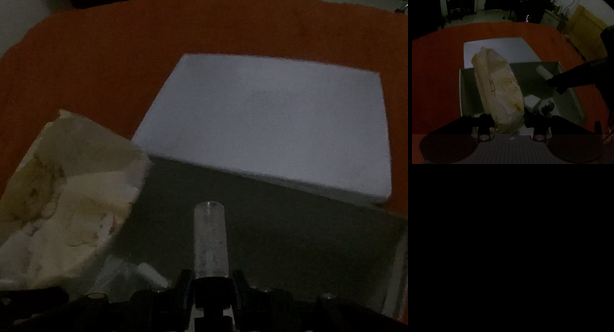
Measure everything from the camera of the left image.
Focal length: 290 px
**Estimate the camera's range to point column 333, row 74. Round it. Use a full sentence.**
Along the camera's viewing axis, point column 333, row 74 is 38 cm out.

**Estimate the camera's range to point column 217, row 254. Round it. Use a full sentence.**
Along the camera's viewing axis, point column 217, row 254 is 12 cm out.

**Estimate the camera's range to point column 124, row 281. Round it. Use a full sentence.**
Along the camera's viewing axis, point column 124, row 281 is 31 cm out.

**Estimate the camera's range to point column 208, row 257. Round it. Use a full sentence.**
Along the camera's viewing axis, point column 208, row 257 is 12 cm out.

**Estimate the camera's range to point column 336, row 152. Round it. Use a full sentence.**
Along the camera's viewing axis, point column 336, row 152 is 30 cm out.

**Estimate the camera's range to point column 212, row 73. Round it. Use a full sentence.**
Along the camera's viewing axis, point column 212, row 73 is 43 cm out.

